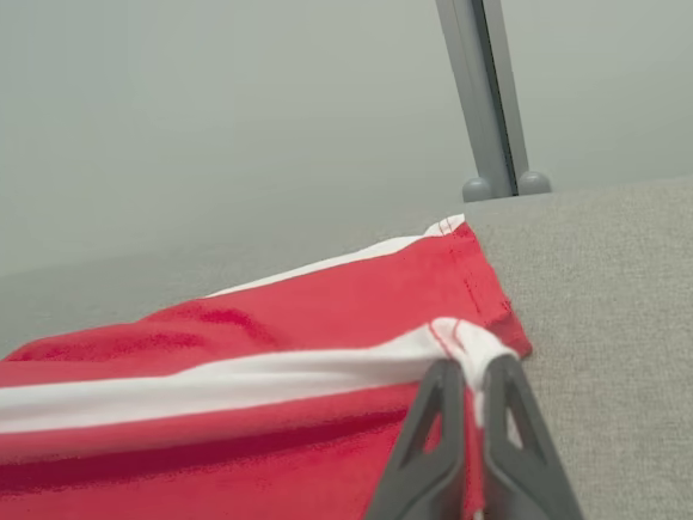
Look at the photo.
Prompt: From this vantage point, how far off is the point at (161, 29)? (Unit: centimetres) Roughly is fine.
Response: 78 centimetres.

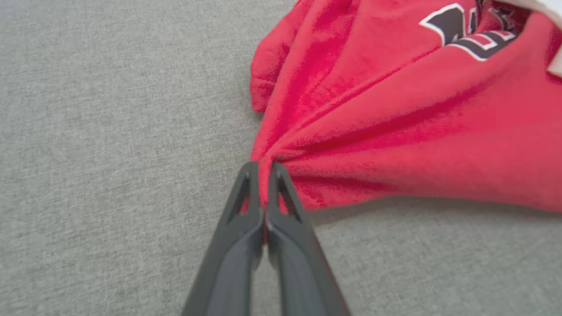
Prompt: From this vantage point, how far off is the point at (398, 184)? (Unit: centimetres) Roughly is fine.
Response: 13 centimetres.

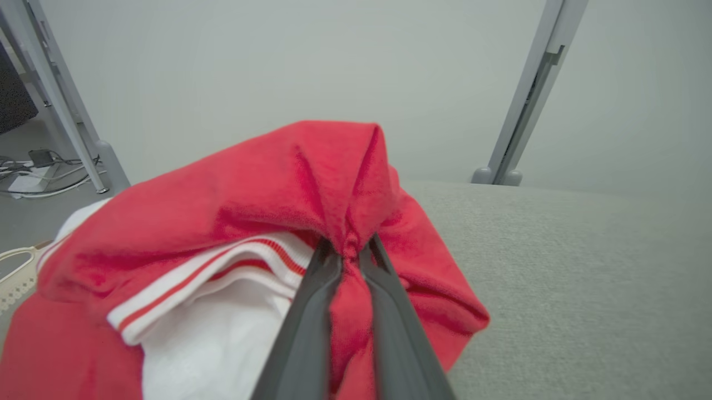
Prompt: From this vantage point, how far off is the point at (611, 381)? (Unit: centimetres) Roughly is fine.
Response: 14 centimetres.

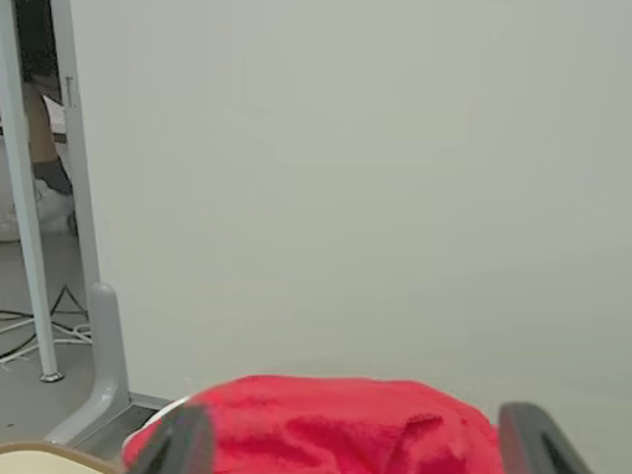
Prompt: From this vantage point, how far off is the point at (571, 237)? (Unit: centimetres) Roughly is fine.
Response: 76 centimetres.

